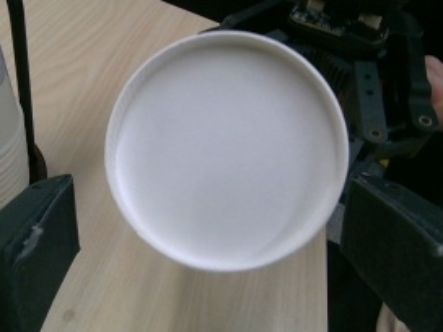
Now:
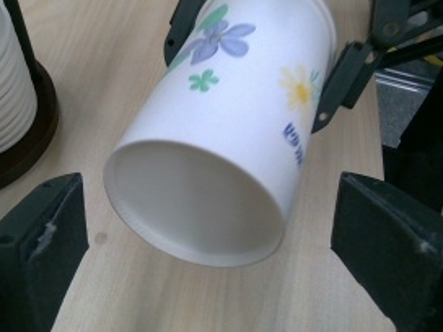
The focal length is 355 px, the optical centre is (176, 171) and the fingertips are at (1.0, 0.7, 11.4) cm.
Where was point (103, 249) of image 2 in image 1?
[68, 327]
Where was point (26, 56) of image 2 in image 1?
[29, 143]
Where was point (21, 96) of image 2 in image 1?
[18, 179]
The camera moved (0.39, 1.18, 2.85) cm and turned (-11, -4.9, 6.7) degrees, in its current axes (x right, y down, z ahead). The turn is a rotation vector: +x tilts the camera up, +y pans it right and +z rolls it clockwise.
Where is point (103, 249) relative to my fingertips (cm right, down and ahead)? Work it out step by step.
Match in image 1: (68, 327)
Lens distortion: small
With the camera's turn undone = (68, 327) rotated by (11, 4.9, -6.7) degrees = (120, 258)
Shift in x = 120 - 103 = 17 px
Pixels from centre = 120 - 176 = -56 px
Depth = (focal length * move right - pixels from centre * move ahead) / shift = (355 * 0.39 - (-56) * 2.85) / 17 = (138.45 - (-159.6)) / 17 = 298.05 / 17 = 17.5 cm
Right of the camera = (x - centre x) * depth / focal length = (103 - 176) * 17.5 / 355 = -3.6 cm
Down from the camera = (y - centre y) * depth / focal length = (249 - 171) * 17.5 / 355 = 3.8 cm
From the fingertips = (right, down, depth) - fingertips = (-3.6, 3.8, 17.5) - (1.0, 0.7, 11.4) = (-4.6, 3.1, 6.1) cm
Between the fingers? no
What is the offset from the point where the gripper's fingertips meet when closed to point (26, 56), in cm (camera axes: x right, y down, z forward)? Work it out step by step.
Match in image 1: (29, 143)
Lens distortion: small
With the camera's turn undone = (29, 143) rotated by (11, 4.9, -6.7) degrees = (54, 91)
Shift in y = 91 - 56 = 35 px
Pixels from centre = 91 - 171 = -80 px
Depth = (focal length * move down - pixels from centre * move ahead) / shift = (355 * 1.18 - (-80) * 2.85) / 35 = (418.9 - (-228)) / 35 = 646.9 / 35 = 18.5 cm
Right of the camera = (x - centre x) * depth / focal length = (26 - 176) * 18.5 / 355 = -7.8 cm
Down from the camera = (y - centre y) * depth / focal length = (56 - 171) * 18.5 / 355 = -6.0 cm
From the fingertips = (right, down, depth) - fingertips = (-7.8, -6.0, 18.5) - (1.0, 0.7, 11.4) = (-8.8, -6.7, 7.1) cm
Between the fingers? no
